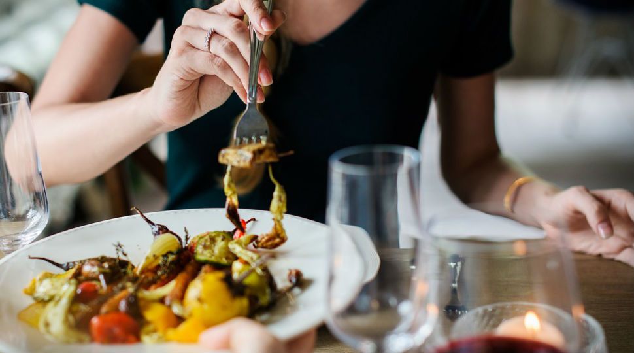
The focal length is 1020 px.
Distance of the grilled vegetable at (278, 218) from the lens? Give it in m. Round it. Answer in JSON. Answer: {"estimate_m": 0.80}
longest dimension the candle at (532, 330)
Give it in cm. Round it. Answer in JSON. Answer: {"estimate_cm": 4}
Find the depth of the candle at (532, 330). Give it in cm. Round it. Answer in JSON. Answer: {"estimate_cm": 63}
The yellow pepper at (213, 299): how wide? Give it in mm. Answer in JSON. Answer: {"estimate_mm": 44}
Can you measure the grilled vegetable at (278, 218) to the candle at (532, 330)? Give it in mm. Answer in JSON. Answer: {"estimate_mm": 245}
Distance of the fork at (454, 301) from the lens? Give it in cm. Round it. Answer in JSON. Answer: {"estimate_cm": 69}
